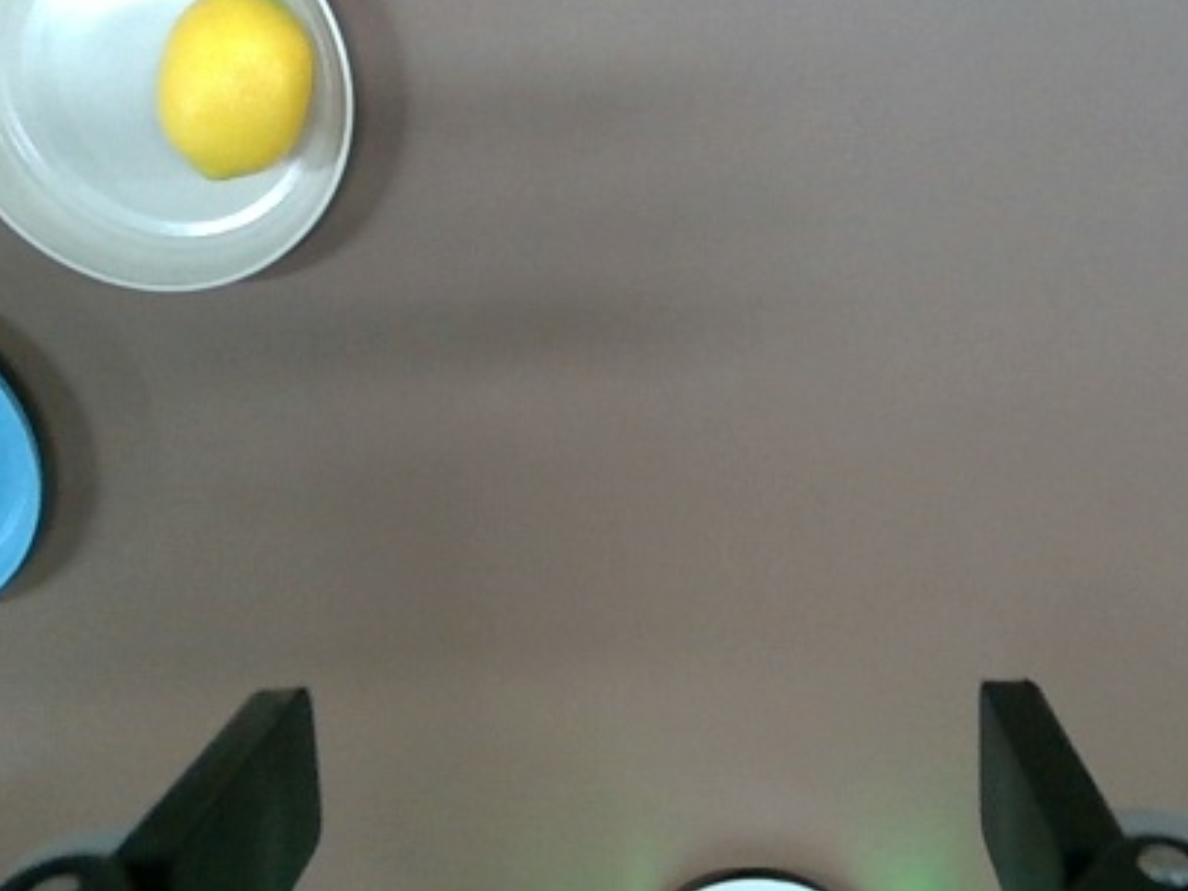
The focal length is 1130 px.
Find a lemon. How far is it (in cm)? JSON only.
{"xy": [234, 77], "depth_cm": 48.1}
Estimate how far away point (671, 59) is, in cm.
54.0
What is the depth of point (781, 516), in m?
0.610
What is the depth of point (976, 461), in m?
0.598
